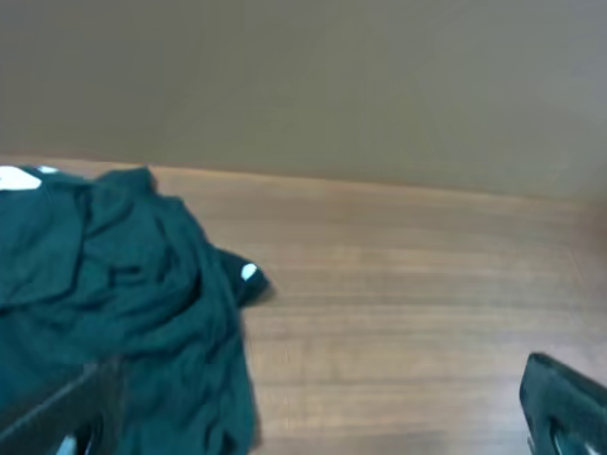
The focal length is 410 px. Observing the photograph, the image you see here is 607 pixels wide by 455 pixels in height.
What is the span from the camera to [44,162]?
23.86 inches

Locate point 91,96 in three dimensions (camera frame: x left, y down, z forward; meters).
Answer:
(0.273, -0.169, 0.543)

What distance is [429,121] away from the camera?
584mm

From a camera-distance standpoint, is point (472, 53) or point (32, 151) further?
point (32, 151)

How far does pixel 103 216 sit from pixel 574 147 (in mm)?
676

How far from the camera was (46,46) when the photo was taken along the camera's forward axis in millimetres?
491

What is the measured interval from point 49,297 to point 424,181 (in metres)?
0.538

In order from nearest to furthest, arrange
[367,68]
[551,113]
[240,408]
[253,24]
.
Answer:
[240,408] → [253,24] → [367,68] → [551,113]

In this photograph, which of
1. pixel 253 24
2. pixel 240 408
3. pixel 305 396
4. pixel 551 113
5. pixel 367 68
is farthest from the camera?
pixel 551 113

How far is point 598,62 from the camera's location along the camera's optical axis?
20.32 inches

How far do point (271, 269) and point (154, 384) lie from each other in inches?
8.00

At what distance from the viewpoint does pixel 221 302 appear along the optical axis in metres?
0.439

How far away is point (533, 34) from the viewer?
0.487m

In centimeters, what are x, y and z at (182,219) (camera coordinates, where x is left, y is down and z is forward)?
(14.9, -1.0, 51.8)

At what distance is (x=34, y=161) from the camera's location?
605 millimetres

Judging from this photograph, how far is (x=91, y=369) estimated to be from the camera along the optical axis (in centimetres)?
8.5

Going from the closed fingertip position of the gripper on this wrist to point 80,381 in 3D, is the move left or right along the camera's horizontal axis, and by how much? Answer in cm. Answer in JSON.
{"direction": "left", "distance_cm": 4.7}

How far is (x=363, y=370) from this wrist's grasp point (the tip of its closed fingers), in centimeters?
38.8

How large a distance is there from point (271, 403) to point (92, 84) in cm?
44.3

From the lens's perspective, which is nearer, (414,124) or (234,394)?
(234,394)

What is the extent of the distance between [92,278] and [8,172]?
16.7 cm

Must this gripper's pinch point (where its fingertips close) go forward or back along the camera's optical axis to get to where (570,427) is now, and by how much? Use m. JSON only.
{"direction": "back", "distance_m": 0.021}

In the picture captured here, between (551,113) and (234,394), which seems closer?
(234,394)

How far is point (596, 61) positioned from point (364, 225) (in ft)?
1.237

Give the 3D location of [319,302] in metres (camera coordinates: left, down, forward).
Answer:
(-0.020, 0.093, 0.509)

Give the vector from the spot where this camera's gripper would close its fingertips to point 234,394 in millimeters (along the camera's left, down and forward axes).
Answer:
(71, 130, 309)

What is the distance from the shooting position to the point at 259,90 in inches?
21.28
